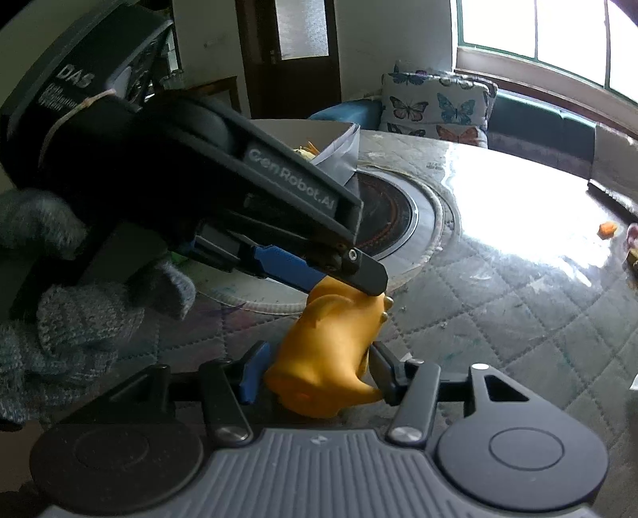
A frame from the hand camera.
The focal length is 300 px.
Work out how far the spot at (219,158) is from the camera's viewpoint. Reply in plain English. Looks like 7.3 cm.
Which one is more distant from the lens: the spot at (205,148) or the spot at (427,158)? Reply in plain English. The spot at (427,158) sits farther back.
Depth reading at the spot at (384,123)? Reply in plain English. Looks like 145.9 cm.
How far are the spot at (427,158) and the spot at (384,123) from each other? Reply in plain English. That's roughly 122.4 cm.
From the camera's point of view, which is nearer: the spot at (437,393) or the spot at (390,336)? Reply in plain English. The spot at (437,393), I think.
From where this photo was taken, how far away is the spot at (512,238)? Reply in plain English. Close to 26.3 cm.
